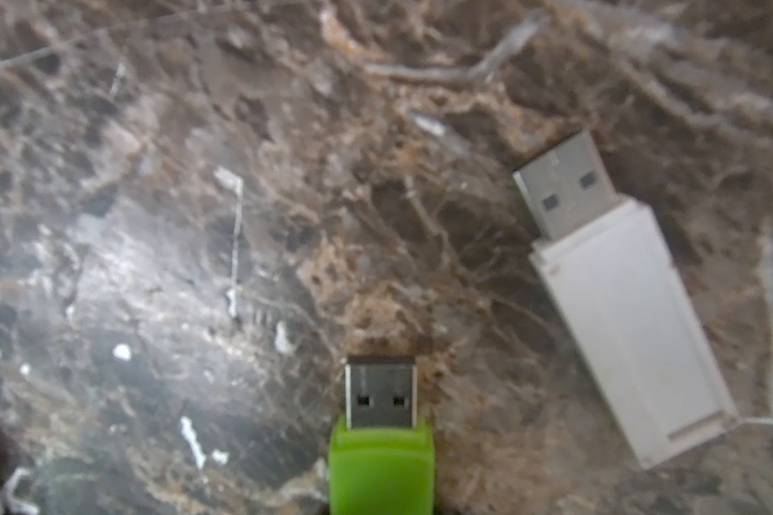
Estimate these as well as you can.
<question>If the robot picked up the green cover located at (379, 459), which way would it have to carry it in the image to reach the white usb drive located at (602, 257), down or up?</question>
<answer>up</answer>
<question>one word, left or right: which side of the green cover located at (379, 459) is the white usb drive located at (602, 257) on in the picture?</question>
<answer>right</answer>
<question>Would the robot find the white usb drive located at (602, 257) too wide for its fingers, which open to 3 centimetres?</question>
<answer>no</answer>
